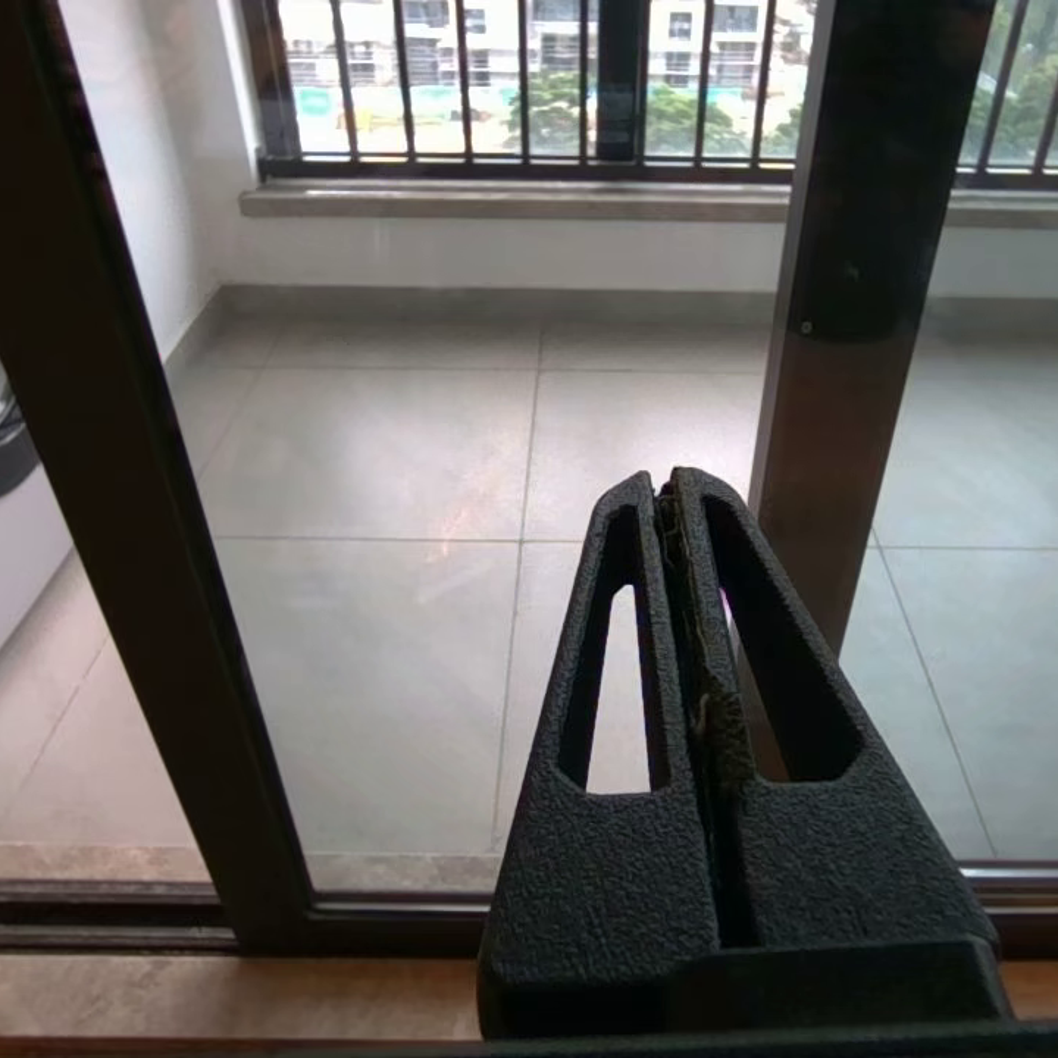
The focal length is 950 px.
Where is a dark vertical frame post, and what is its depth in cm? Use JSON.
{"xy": [895, 68], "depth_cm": 49.4}
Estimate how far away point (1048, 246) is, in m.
0.544
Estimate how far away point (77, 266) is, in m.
0.540
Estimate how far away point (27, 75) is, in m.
0.477
